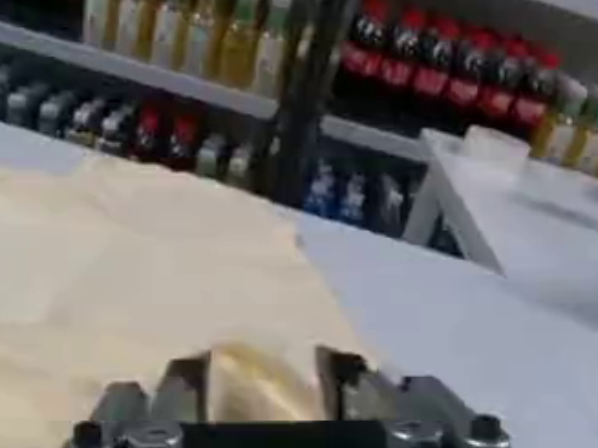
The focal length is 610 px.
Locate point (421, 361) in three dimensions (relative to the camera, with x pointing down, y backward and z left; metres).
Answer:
(0.084, -0.375, -0.074)

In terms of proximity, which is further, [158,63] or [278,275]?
[158,63]

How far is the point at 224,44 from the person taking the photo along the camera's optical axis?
124.0cm

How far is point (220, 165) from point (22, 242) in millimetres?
979

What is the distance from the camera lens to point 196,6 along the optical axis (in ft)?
4.013

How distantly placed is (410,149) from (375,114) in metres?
0.101

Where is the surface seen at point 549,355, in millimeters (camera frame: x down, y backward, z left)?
(92, -434, -174)

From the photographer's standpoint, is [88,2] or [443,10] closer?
[88,2]

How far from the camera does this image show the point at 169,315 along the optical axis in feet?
1.094

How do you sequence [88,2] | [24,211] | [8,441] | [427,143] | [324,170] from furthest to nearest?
[324,170] > [88,2] > [427,143] > [24,211] > [8,441]

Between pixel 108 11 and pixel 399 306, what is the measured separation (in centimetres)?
102.5

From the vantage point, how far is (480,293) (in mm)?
495

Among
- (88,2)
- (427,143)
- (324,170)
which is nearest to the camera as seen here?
(427,143)

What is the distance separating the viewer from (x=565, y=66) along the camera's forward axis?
4.969 ft

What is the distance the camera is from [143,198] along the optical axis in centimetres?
46.5

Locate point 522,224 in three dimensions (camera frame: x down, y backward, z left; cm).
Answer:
(0.0, -72.9, -25.9)

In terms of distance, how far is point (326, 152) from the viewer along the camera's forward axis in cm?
146.9

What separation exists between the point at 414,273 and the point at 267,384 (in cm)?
24.1

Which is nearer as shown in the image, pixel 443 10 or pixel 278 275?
pixel 278 275

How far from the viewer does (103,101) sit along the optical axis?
1403mm

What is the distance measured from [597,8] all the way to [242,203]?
1.012 meters

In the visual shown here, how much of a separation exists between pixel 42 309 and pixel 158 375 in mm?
73

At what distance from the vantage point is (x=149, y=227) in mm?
423
